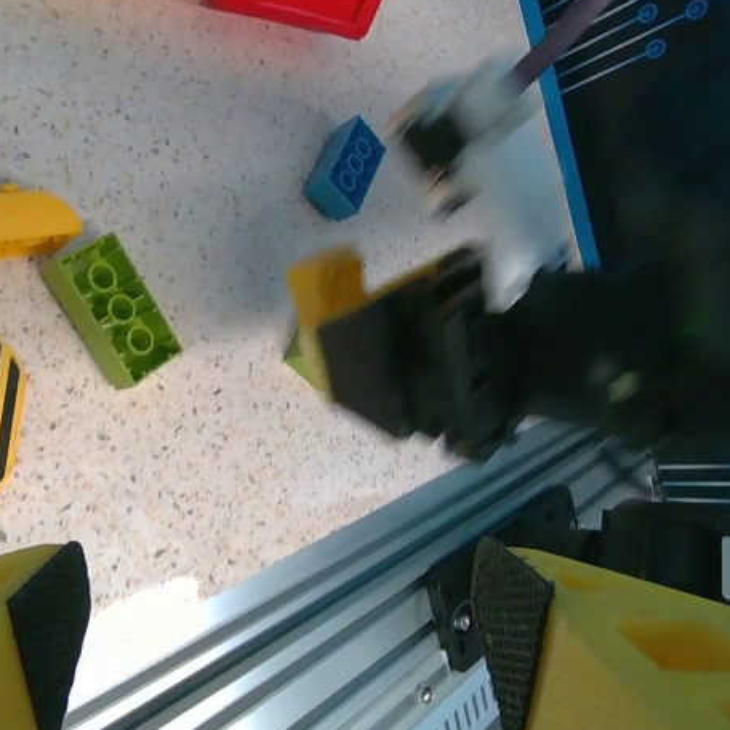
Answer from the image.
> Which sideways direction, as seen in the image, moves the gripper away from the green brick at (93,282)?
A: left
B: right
B
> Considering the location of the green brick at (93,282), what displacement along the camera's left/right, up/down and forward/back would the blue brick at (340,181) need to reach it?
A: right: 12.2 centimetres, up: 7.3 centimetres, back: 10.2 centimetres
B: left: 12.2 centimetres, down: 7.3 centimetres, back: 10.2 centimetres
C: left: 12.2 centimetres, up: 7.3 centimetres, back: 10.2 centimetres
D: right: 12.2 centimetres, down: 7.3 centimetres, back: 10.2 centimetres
B
